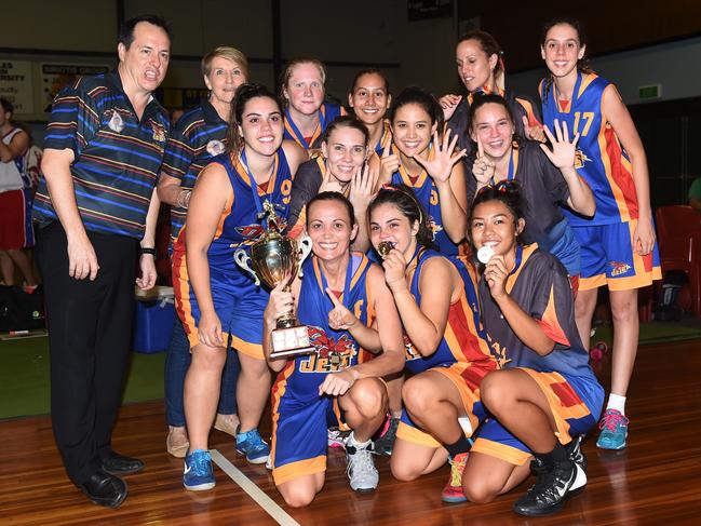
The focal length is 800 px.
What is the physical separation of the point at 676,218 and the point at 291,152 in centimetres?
478

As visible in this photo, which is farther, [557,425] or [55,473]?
[55,473]

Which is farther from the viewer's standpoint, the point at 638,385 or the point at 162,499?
the point at 638,385

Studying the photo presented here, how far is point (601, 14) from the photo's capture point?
32.1 ft

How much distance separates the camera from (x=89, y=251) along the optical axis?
9.20 feet

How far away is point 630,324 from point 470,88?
1309 mm

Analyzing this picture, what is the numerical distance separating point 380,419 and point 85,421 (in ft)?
3.56

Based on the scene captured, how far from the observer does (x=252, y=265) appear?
118 inches

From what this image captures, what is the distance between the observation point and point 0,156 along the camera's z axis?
7.33m

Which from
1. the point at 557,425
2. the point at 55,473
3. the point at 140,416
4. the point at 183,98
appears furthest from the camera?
the point at 183,98

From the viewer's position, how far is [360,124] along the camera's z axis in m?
3.28

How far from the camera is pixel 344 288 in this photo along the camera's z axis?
3.07m

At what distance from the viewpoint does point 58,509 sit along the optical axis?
117 inches

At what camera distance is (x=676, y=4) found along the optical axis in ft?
28.8

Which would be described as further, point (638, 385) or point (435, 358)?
point (638, 385)

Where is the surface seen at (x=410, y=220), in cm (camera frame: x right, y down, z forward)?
(23, -16, 308)

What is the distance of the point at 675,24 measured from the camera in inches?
347

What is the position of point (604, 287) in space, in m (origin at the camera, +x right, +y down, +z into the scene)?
(2.26, 0.22, 7.16)

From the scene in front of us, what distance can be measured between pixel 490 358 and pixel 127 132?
63.9 inches

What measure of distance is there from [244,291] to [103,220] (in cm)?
68

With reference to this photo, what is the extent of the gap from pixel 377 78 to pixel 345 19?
36.4 ft

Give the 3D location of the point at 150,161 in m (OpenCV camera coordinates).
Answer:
(-0.75, -0.38, 3.04)

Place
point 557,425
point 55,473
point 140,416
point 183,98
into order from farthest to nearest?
point 183,98 > point 140,416 > point 55,473 > point 557,425
